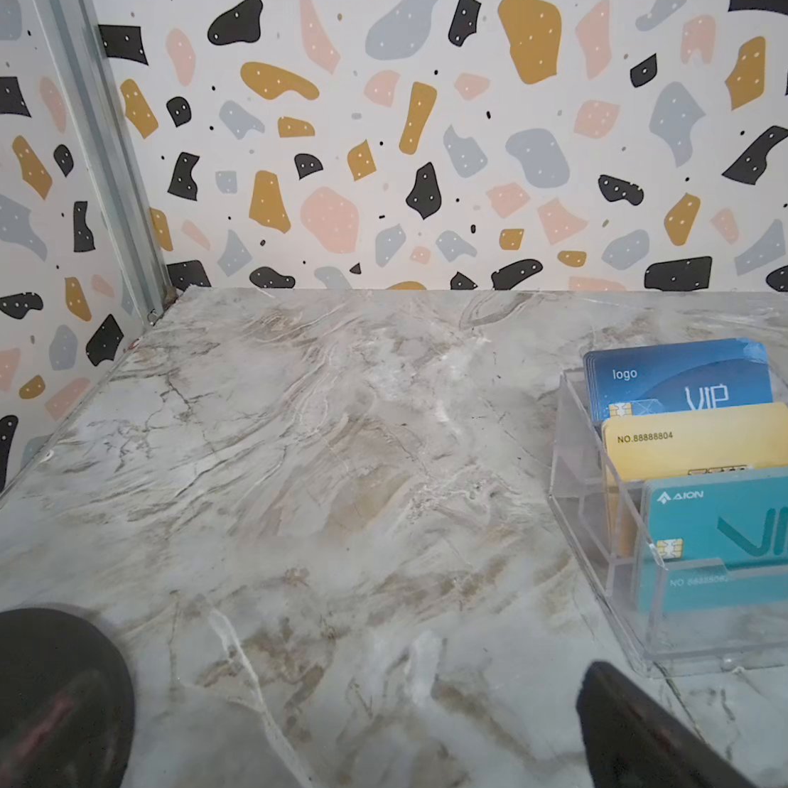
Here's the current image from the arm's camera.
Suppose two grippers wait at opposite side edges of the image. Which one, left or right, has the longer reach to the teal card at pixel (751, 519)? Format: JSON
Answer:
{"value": "left"}
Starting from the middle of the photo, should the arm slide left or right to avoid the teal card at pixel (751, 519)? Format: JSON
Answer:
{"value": "left"}
